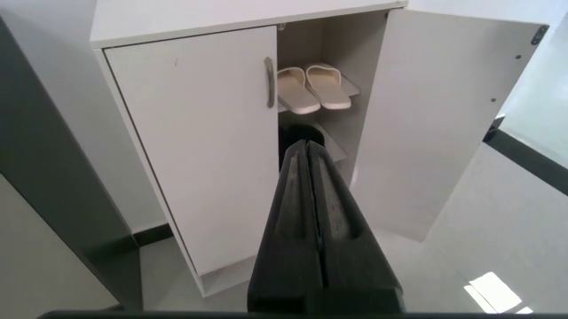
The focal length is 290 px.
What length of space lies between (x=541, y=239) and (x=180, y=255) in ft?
4.384

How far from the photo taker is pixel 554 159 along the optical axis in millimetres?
1257

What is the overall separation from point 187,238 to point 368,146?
1.753 ft

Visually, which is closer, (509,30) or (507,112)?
(509,30)

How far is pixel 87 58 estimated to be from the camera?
64.1 cm

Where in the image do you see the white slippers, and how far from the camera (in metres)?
[315,87], 0.663 metres

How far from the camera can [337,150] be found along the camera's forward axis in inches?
33.28

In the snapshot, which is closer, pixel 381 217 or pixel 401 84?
pixel 401 84

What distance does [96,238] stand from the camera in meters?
0.718

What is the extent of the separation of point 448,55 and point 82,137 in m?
0.876

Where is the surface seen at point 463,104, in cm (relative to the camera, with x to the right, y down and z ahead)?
(37.7, -12.6, 60.3)

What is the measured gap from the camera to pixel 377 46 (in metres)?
0.608

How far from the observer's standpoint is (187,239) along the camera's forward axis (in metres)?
0.770

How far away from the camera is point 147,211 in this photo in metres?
0.965

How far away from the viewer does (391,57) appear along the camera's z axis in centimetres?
60.4

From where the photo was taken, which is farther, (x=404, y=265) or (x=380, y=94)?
(x=404, y=265)

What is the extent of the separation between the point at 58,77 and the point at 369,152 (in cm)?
75.9

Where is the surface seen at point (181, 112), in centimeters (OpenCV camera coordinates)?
(-17.3, -8.7, 49.0)
